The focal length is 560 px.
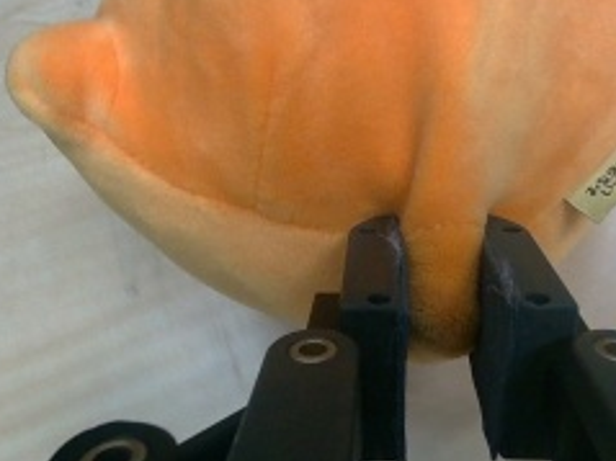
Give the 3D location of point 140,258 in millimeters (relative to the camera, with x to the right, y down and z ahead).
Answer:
(-54, 10, 194)

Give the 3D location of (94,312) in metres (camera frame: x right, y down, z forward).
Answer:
(-0.068, 0.027, 0.189)

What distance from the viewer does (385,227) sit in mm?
103

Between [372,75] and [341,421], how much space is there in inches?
2.73

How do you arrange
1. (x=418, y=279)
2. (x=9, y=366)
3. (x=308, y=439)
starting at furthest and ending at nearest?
1. (x=9, y=366)
2. (x=418, y=279)
3. (x=308, y=439)

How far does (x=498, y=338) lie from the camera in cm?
8.1

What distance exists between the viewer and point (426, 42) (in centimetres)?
10.2

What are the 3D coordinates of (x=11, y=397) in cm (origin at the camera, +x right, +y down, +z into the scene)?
(-9.0, 5.2, 18.3)

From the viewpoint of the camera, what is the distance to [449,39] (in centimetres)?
10.0

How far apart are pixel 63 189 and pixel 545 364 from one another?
0.191 m

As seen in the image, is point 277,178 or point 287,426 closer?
point 287,426

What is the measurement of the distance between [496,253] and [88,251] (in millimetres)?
153

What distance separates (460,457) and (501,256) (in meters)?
0.071

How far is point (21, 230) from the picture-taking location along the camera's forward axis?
0.704 feet

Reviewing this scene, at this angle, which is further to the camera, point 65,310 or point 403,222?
point 65,310

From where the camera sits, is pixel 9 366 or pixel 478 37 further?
pixel 9 366

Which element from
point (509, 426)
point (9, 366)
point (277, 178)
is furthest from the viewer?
point (9, 366)

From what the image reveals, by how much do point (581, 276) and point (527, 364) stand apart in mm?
85

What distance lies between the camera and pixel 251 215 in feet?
0.417

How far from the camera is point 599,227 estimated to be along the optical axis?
15.2 cm

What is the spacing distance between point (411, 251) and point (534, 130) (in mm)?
37

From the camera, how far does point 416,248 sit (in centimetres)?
10.1

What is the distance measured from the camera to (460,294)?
96mm
